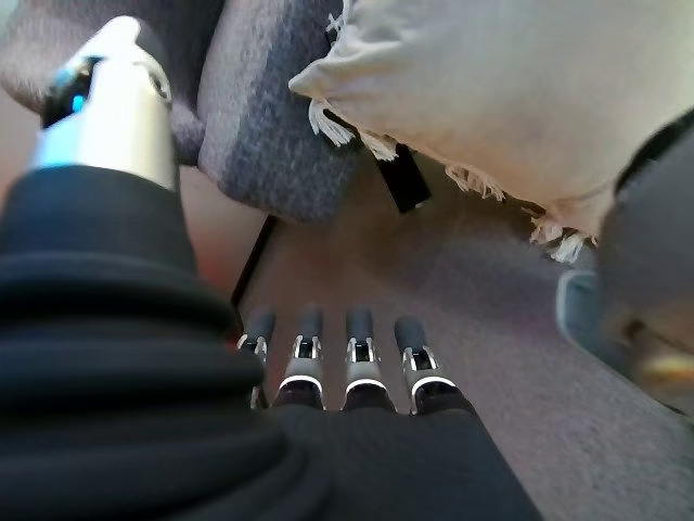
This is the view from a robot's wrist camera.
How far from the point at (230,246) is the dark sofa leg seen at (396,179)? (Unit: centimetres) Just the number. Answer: 77.2
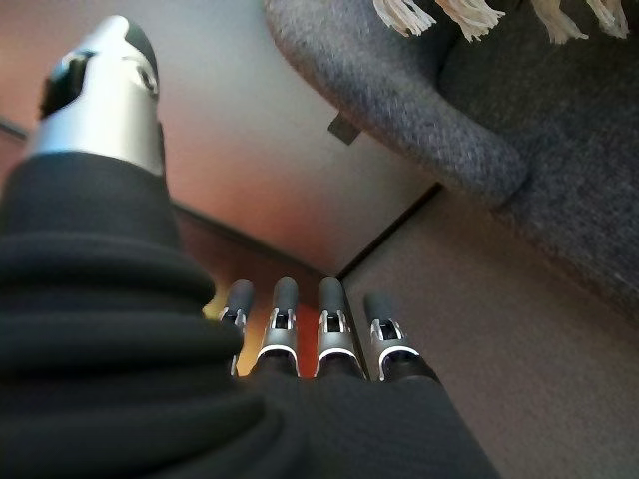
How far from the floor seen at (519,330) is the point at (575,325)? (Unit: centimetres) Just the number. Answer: 10.3
